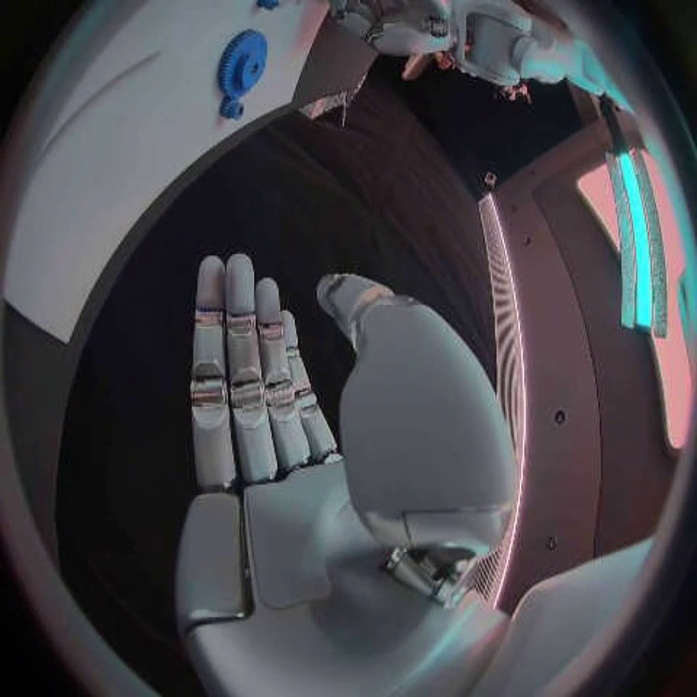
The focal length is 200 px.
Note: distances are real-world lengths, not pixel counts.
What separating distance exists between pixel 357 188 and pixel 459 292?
80.7cm

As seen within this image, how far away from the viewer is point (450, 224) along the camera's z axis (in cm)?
123.8

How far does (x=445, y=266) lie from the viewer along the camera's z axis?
1.072 m

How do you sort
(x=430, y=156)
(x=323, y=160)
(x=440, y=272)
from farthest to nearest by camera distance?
(x=430, y=156) > (x=440, y=272) > (x=323, y=160)

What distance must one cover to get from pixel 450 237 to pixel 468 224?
532 millimetres

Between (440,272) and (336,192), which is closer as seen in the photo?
(336,192)

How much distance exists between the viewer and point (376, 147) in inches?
37.86

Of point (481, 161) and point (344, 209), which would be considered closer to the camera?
point (344, 209)

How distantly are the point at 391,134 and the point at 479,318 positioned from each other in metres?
1.273

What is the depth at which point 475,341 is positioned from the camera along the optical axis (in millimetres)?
1121

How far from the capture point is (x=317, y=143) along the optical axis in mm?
735

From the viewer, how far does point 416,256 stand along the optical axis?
937 millimetres

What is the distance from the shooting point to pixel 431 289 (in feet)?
3.147

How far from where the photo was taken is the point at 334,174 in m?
0.753

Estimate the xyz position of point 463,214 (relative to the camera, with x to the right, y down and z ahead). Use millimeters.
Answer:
(1111, -987, 1441)

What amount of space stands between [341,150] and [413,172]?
1.994 feet

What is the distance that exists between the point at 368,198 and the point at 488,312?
121.7 cm

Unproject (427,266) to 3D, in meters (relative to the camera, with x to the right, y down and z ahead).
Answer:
(0.459, -0.355, 0.974)

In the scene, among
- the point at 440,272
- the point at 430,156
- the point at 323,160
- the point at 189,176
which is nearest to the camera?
the point at 189,176

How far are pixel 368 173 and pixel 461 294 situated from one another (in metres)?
0.815

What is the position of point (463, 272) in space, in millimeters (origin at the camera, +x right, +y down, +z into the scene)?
(856, -431, 1197)

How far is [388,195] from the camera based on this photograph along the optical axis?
3.002ft
